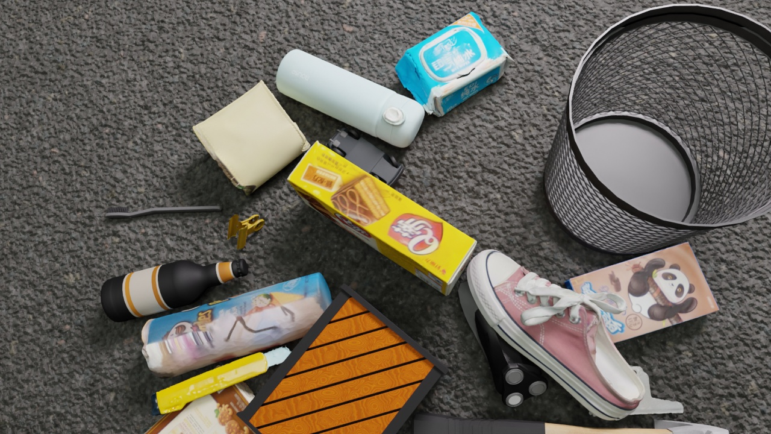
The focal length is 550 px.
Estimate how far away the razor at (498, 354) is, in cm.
66.6
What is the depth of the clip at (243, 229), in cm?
73.6
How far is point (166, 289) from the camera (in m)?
0.69
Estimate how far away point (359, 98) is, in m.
0.71
